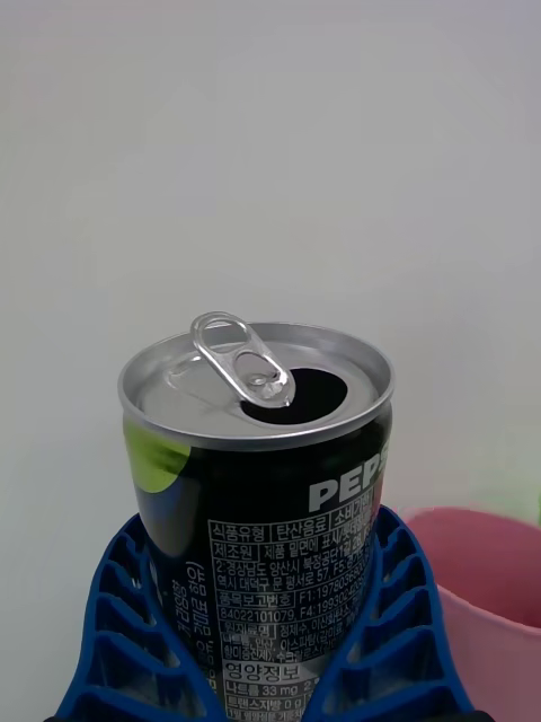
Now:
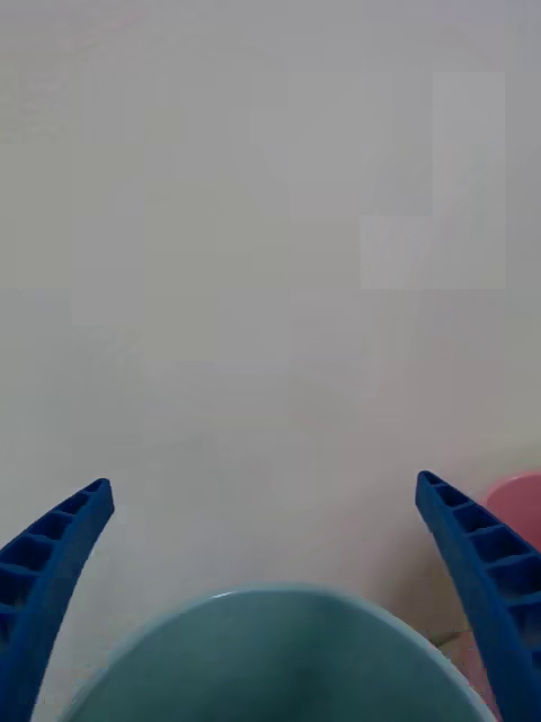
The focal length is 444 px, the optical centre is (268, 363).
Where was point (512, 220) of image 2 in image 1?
[446, 334]
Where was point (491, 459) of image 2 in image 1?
[429, 504]
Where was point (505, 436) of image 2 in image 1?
[440, 487]
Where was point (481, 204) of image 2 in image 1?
[426, 321]
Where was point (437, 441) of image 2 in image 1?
[388, 481]
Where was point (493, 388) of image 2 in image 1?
[431, 448]
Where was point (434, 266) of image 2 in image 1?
[392, 357]
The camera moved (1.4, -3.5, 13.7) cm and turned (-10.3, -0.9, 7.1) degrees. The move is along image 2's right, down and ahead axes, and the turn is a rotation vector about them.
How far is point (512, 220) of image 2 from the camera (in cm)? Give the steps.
Same point in image 1: (446, 334)
Lens distortion: small
Without the rotation = (446, 334) rotated by (10.3, 0.9, -7.1) degrees = (450, 228)
Disparity in x = 450 - 512 = -62 px
Pixels from centre = 450 - 268 = 182 px
Depth = (focal length * move right - pixels from centre * move ahead) / disparity = (444 * 1.4 - 182 * 13.7) / (-62) = (621.6 - 2493.4) / (-62) = -1871.8 / (-62) = 30.2 cm
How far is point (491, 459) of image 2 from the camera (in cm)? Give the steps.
Same point in image 1: (429, 504)
Lens distortion: small
Without the rotation = (429, 504) rotated by (10.3, 0.9, -7.1) degrees = (442, 400)
Disparity in y = 400 - 459 = -59 px
Pixels from centre = 400 - 363 = 37 px
Depth = (focal length * move down - pixels from centre * move ahead) / disparity = (444 * (-3.5) - 37 * 13.7) / (-59) = (-1554 - 506.9) / (-59) = -2060.9 / (-59) = 34.9 cm
